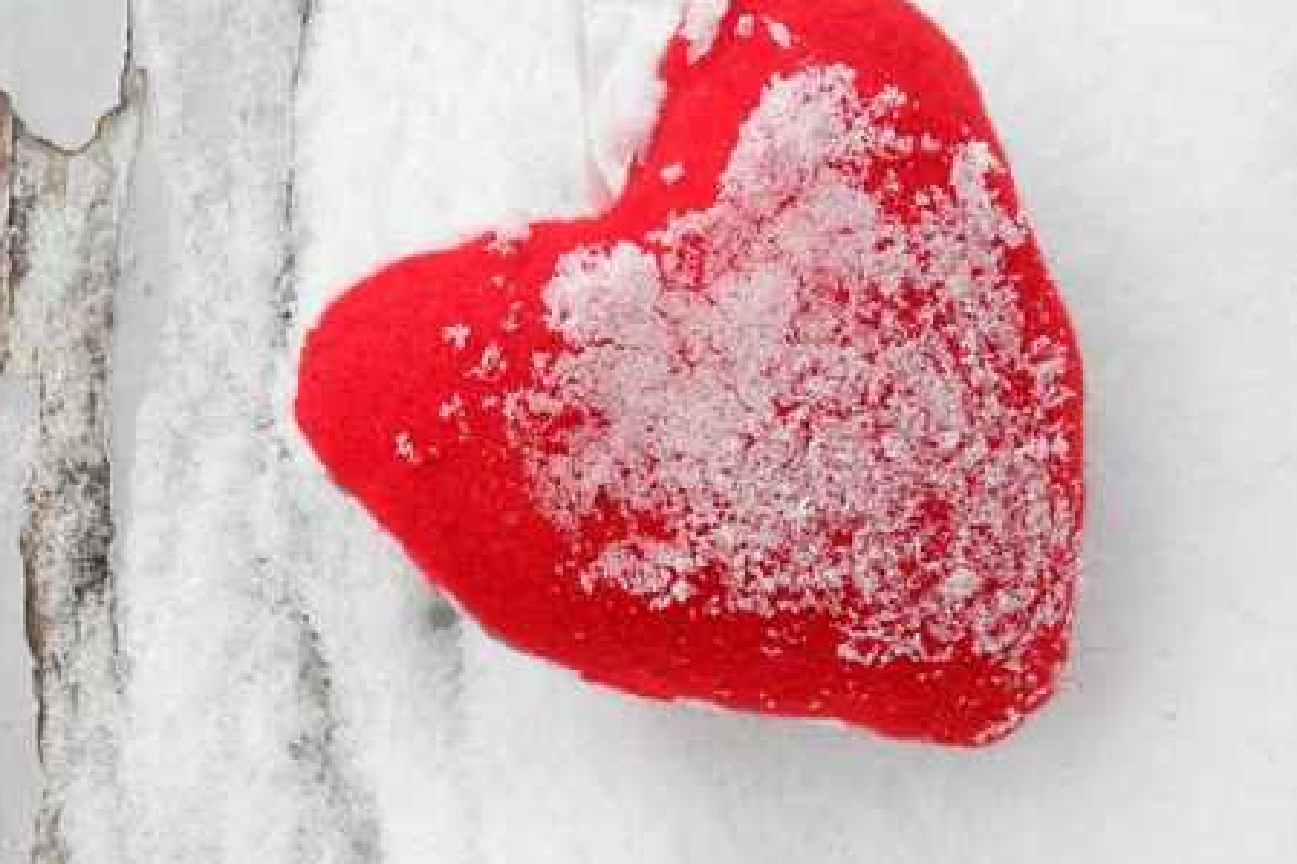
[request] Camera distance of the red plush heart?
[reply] 20.8 centimeters
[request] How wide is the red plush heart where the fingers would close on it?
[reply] 8.4 centimeters
